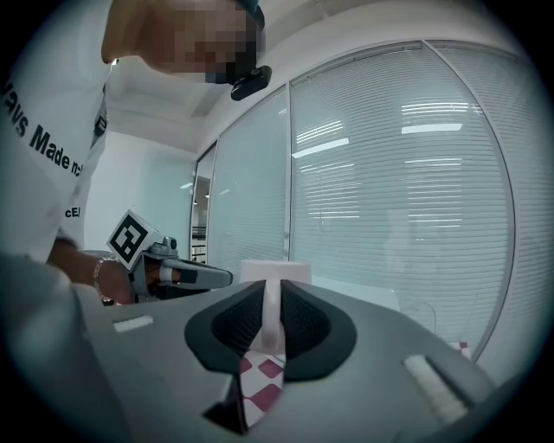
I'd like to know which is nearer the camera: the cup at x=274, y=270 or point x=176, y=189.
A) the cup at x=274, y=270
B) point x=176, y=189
A

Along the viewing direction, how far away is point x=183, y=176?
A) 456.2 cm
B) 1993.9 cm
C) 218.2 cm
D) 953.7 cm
C

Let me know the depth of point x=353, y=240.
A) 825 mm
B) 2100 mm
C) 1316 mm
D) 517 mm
D

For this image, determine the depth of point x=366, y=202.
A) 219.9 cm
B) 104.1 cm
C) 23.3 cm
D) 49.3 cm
D

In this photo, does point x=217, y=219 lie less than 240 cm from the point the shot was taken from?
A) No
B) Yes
B

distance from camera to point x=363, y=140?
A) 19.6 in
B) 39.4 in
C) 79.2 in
A

